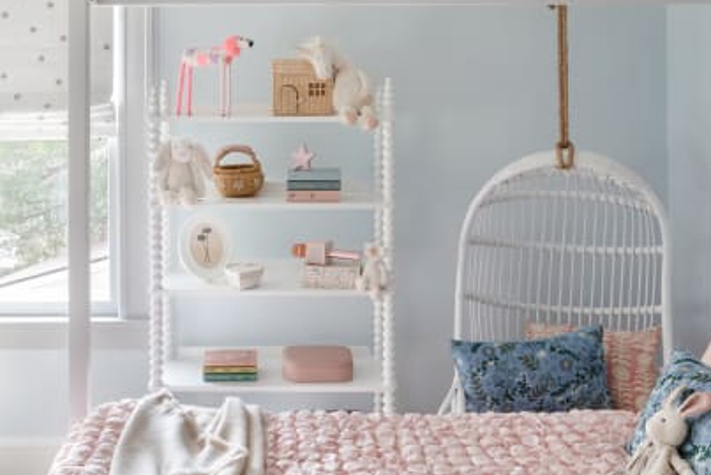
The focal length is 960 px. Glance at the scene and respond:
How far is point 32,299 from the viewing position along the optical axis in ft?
12.2

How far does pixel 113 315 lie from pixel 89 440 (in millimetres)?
1532

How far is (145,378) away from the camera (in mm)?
3674

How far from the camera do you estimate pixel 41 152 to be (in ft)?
12.0

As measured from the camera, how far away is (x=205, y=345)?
3.69 meters

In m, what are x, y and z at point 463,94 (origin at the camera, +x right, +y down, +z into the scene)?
(0.41, -0.55, 3.73)

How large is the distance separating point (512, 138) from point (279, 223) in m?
0.96

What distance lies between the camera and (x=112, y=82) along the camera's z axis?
357 centimetres

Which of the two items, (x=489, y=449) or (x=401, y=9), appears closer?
(x=489, y=449)

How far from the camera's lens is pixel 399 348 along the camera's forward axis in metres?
3.78

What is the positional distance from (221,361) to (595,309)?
1.28 m

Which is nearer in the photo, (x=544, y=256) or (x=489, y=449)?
(x=489, y=449)

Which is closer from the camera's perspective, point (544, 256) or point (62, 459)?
point (62, 459)

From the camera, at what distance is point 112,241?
369 cm

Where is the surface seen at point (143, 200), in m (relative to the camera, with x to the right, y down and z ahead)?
(-0.81, -0.14, 3.62)

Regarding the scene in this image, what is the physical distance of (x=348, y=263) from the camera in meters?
3.41

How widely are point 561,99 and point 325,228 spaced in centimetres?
101

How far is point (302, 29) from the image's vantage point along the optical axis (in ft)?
11.9

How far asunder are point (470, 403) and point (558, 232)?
42.1 inches

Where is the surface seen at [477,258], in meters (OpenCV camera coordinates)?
(0.46, 0.08, 3.70)

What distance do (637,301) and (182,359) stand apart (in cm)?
169
